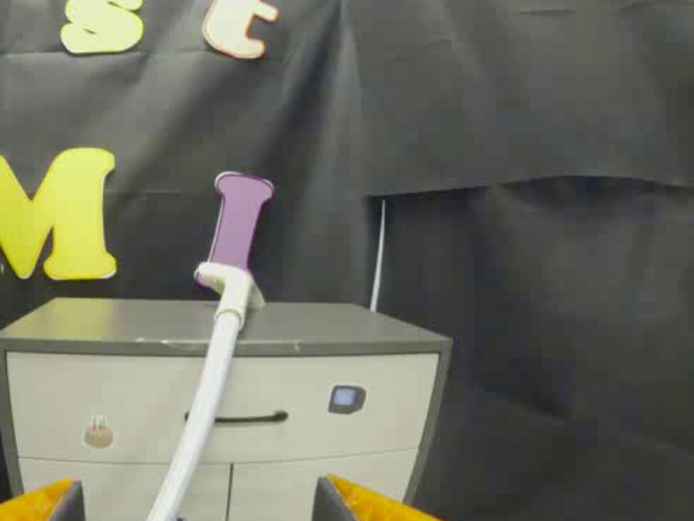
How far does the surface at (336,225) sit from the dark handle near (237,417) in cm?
66.5 cm
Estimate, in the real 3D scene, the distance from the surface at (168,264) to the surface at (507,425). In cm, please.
78.3 cm
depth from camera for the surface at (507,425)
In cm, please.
75.9 cm
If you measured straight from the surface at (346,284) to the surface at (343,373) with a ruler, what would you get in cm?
56.1 cm
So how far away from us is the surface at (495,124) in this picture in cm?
77.8 cm
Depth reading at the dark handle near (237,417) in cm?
45.9 cm
